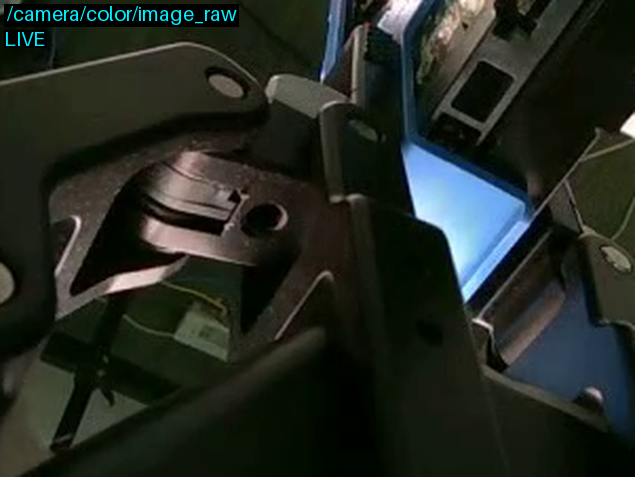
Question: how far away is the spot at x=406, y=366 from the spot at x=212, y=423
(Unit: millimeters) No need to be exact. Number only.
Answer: 18

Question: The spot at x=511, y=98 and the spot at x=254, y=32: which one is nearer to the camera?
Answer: spot at x=511, y=98

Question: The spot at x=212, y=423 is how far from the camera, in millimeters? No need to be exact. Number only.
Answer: 72

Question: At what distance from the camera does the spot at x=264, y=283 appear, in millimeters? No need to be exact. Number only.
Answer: 115

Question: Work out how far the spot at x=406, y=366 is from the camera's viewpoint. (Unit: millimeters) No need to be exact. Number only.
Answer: 78

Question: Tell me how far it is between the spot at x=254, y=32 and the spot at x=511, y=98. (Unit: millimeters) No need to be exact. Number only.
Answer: 1280

